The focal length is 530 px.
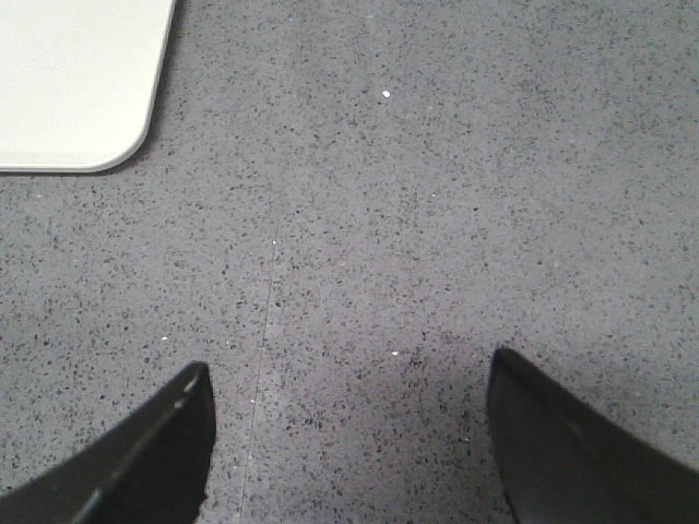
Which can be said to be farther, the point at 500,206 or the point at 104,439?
the point at 500,206

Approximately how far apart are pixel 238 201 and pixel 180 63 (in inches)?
4.96

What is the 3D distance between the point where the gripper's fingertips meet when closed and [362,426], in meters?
0.162

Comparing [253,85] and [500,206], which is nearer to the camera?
[500,206]

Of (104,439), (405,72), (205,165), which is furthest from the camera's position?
(405,72)

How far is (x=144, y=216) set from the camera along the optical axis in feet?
1.080

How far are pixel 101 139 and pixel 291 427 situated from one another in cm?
22.7

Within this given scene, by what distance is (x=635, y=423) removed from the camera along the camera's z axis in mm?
264

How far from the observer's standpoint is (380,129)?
0.349 metres

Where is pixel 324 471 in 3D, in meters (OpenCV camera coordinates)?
(-0.014, 0.107, 0.261)

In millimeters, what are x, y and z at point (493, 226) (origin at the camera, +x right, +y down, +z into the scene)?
(82, -14, 314)

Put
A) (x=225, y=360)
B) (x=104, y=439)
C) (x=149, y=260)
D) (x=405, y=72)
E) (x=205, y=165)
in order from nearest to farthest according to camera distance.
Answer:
1. (x=104, y=439)
2. (x=225, y=360)
3. (x=149, y=260)
4. (x=205, y=165)
5. (x=405, y=72)

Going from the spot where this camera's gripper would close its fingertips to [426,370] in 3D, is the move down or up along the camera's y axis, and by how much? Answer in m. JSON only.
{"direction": "down", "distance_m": 0.031}

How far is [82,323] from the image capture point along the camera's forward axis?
0.301 m

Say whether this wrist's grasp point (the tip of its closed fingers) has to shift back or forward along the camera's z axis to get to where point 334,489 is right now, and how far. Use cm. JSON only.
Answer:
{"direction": "forward", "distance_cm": 14.1}

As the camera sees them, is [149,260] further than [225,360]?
Yes

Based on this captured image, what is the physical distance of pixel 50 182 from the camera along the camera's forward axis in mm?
343

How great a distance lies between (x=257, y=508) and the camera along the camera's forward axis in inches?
10.08

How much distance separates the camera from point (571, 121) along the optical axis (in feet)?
1.128

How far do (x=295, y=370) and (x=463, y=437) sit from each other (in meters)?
0.092

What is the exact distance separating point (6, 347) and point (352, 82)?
26.4cm

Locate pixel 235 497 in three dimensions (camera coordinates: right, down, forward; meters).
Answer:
(-0.057, 0.118, 0.259)

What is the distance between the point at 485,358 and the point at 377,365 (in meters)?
0.057

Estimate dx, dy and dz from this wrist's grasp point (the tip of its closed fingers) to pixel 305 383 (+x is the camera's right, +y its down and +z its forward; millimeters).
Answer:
(-26, 38, 163)

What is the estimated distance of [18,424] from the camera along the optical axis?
0.914ft

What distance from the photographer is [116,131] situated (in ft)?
1.167

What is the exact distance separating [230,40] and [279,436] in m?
0.278
